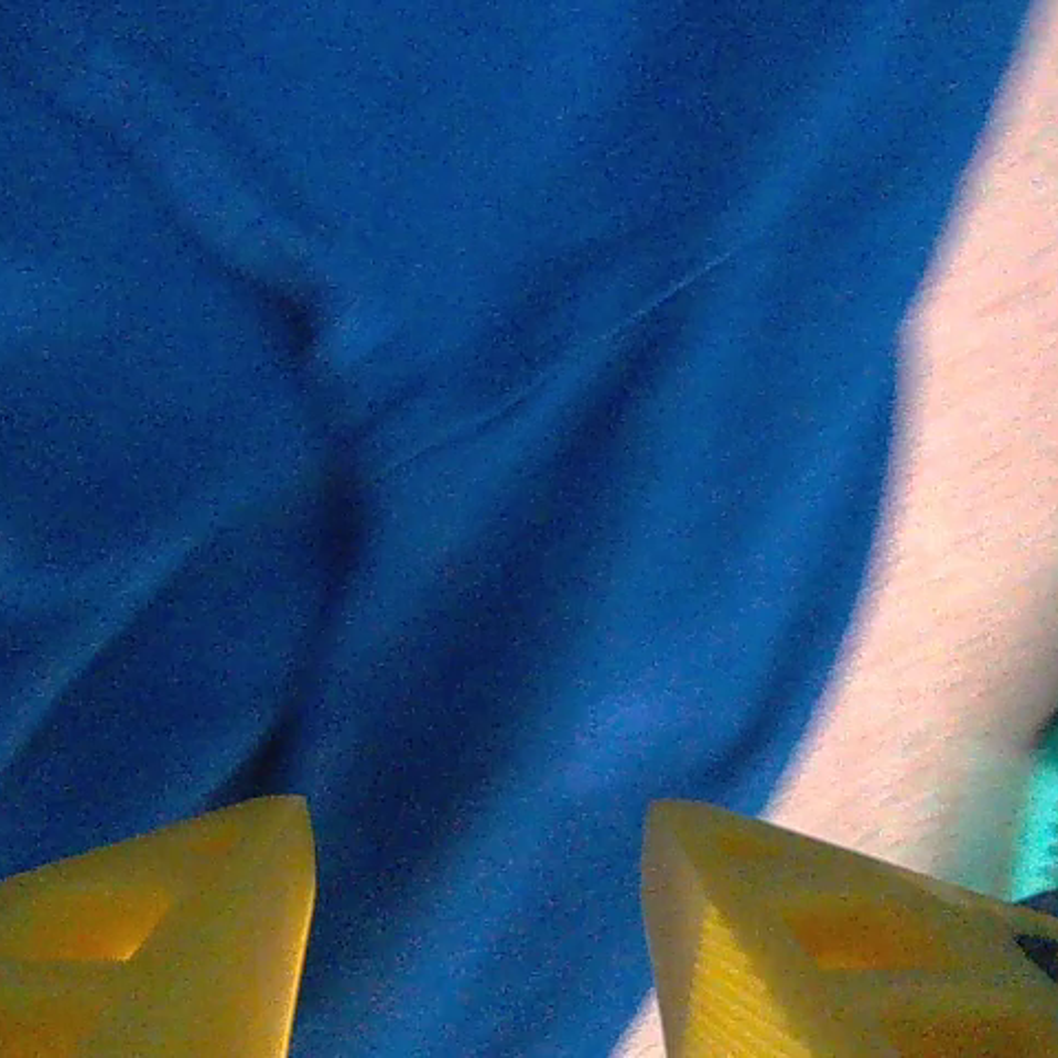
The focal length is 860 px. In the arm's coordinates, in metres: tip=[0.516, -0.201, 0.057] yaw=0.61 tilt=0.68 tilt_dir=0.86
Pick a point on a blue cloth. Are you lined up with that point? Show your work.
Blue cloth: pixel (340, 402)
Where the gripper would land if lowered straight down: (333, 719)
Error right in the image: about 0.008 m
Error up in the image: about 0.042 m
Image right, in the arm's axes = (cos(yaw), sin(yaw)) = (cos(0.61), sin(0.61)) = (0.820, 0.573)
Image up, in the arm's axes = (-sin(yaw), cos(yaw)) = (-0.573, 0.820)
Move = error right * image right + error up * image up = 0.008 * (0.820, 0.573) + 0.042 * (-0.573, 0.820) = (-0.018, 0.039) m
Target = tip + move = (0.516, -0.201) + (-0.018, 0.039) = (0.498, -0.162) m
Length of the move = sqrt((-0.018)^2 + 0.039^2) = 0.043 m
Lined up (within 0.02 m)? 0.043 >= 0.02, so no
